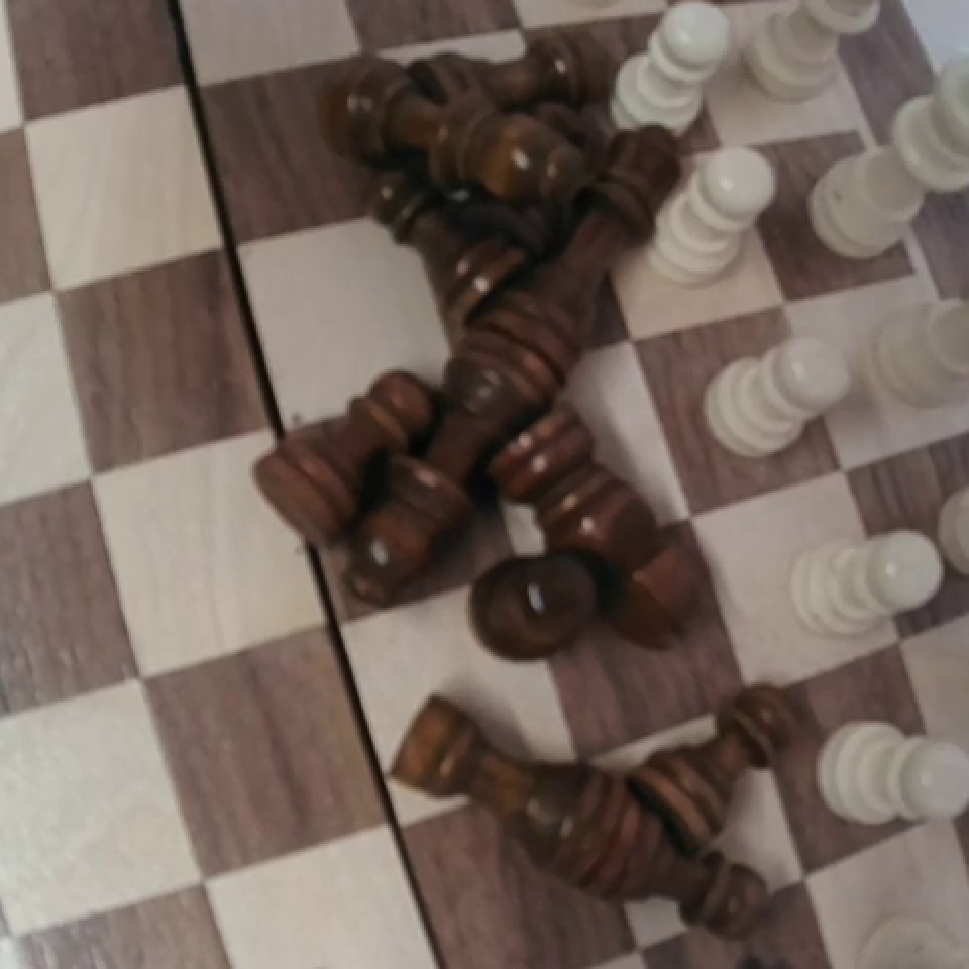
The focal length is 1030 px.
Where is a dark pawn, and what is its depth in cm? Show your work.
Pixel: (313, 473)
Endpoints: (281, 515), (416, 379)
Size in the image = sqrt((416 - 281)^2 + (515 - 379)^2) = 192 px
True size: about 2.7 cm
Distance = focal length * true size / size in the image = 1030 * 2.7 / 192 = 14.5 cm
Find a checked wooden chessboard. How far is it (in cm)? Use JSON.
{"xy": [148, 721], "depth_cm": 14.2}
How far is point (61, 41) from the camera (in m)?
0.158
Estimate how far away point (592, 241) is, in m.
0.155
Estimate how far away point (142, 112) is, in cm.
15.9
